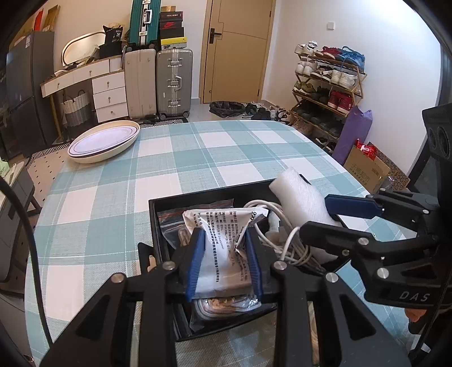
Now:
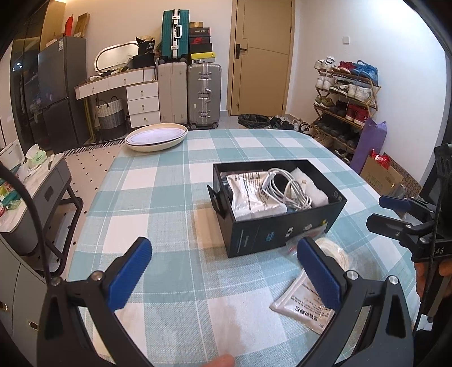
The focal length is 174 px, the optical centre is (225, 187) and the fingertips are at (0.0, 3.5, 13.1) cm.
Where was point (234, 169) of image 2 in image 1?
[185, 204]
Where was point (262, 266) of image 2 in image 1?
[241, 343]
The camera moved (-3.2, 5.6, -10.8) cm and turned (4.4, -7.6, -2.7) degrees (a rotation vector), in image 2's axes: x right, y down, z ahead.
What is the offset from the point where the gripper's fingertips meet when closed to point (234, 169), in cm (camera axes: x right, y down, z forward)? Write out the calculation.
Same point in image 1: (185, 204)
Lens distortion: small
Without the rotation = (185, 204) rotated by (-4.4, 7.6, 2.7) degrees = (207, 216)
Parallax in y = 216 - 169 = 47 px
Pixels from centre = 216 - 187 = 29 px
Depth = (focal length * move down - pixels from centre * move ahead) / parallax = (174 * 5.6 - 29 * (-10.8)) / 47 = (974.4 - (-313.2)) / 47 = 1287.6 / 47 = 27.4 cm
Right of the camera = (x - centre x) * depth / focal length = (234 - 225) * 27.4 / 174 = 1.4 cm
Down from the camera = (y - centre y) * depth / focal length = (169 - 187) * 27.4 / 174 = -2.8 cm
Offset = (right, down, depth) - fingertips = (1.4, -2.8, 27.4) - (0.0, 3.5, 13.1) = (1.4, -6.3, 14.3) cm
Between the fingers? no
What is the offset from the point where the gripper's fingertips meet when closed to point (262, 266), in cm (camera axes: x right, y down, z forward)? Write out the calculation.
Same point in image 1: (241, 343)
Lens distortion: too large to triangulate
Estimated depth ~ 20.8 cm
Right of the camera ~ 5.0 cm
Down from the camera ~ 10.3 cm
Offset = (right, down, depth) - fingertips = (5.0, 10.3, 20.8) - (0.0, 3.5, 13.1) = (5.0, 6.8, 7.7) cm
Between the fingers? no
